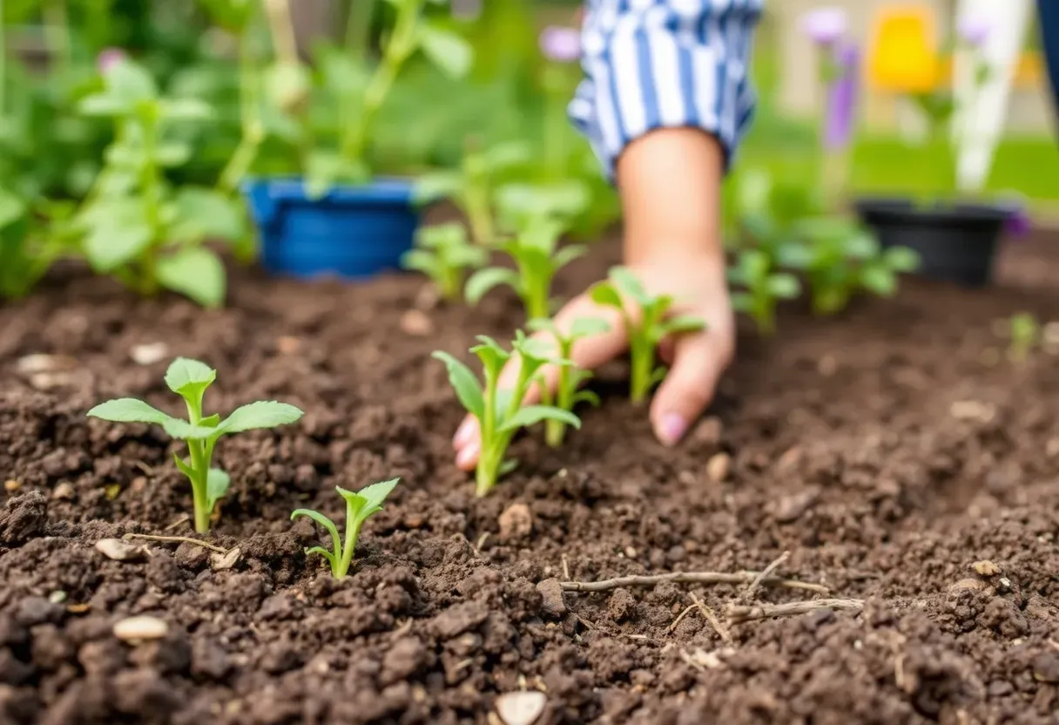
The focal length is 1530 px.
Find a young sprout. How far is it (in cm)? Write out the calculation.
Location: (198, 430)
Edges: (120, 397), (287, 423)
Span in pixels = sqrt((287 - 120)^2 + (423 - 397)^2) = 169 px
Actual span ≈ 7.1 cm
Distance = focal length * actual span / span in pixels = 1530 * 7.1 / 169 = 64.3 cm
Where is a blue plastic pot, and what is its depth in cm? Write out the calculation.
Location: (333, 228)
Edges: (259, 226), (415, 228)
Span in pixels = sqrt((415 - 259)^2 + (228 - 226)^2) = 156 px
Actual span ≈ 10.7 cm
Distance = focal length * actual span / span in pixels = 1530 * 10.7 / 156 = 104.9 cm
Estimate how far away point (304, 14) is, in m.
1.388
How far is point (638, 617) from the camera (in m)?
0.653
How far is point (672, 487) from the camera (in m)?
0.758
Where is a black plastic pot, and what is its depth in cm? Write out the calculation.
Location: (940, 235)
Edges: (857, 212), (995, 251)
Span in pixels = sqrt((995 - 857)^2 + (251 - 212)^2) = 143 px
Actual span ≈ 11.4 cm
Distance = focal length * actual span / span in pixels = 1530 * 11.4 / 143 = 122.0 cm
